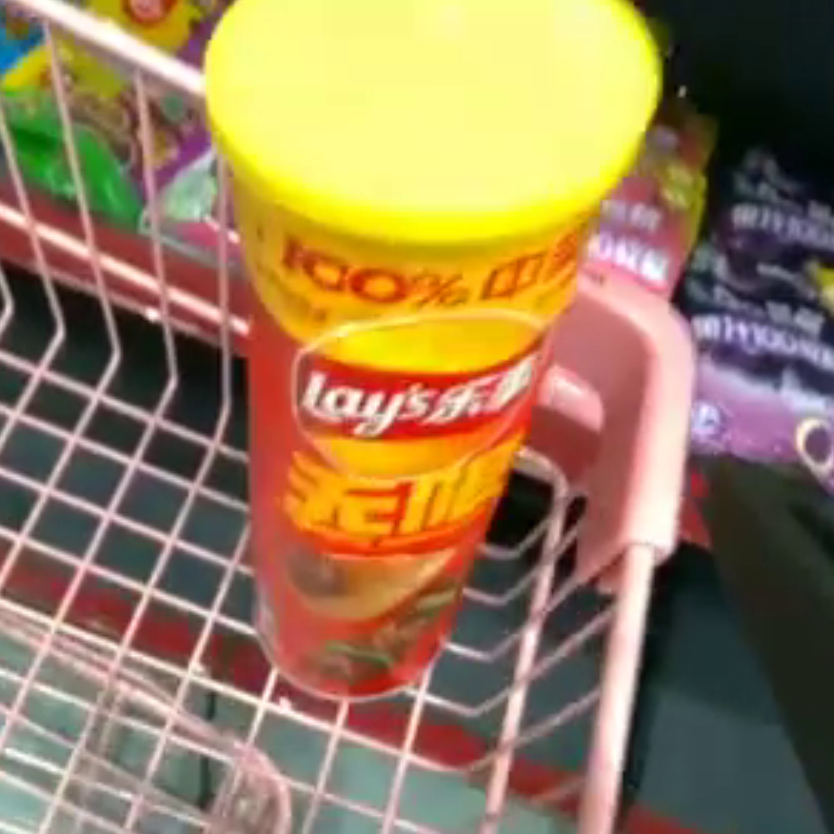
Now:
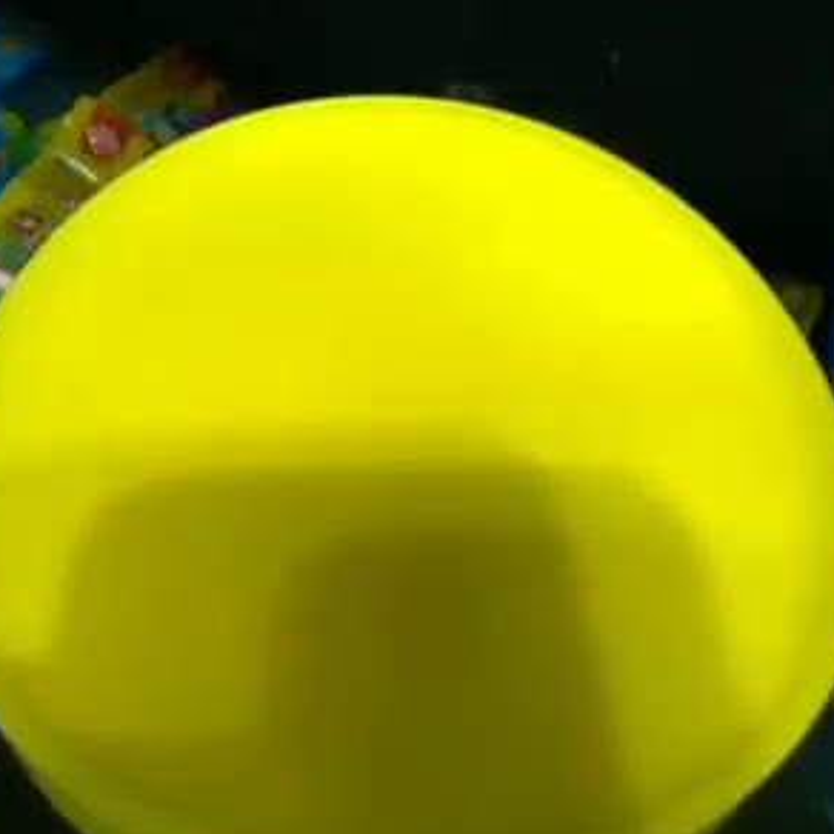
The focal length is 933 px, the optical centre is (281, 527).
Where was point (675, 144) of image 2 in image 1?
[762, 35]
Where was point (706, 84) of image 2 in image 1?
out of view
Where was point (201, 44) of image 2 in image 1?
out of view
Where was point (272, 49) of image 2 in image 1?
out of view
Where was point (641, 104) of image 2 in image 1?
out of view
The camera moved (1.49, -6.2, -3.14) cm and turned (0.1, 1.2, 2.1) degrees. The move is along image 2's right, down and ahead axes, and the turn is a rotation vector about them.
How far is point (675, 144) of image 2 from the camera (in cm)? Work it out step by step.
Match in image 1: (762, 35)
Lens distortion: small
Without the rotation = (762, 35) rotated by (-0.1, -1.2, -2.1) degrees = (719, 25)
Shift in y = 25 - 144 = -119 px
Pixels from centre = 25 - 527 = -502 px
Depth = (focal length · move down - pixels from centre · move ahead) / shift = (933 · (-6.2) - (-502) · (-3.14)) / (-119) = (-5784.6 - 1576.28) / (-119) = -7360.88 / (-119) = 61.9 cm
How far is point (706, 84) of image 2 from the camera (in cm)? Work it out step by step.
Match in image 1: out of view, so can't triangulate
Depth ≈ 57.4 cm
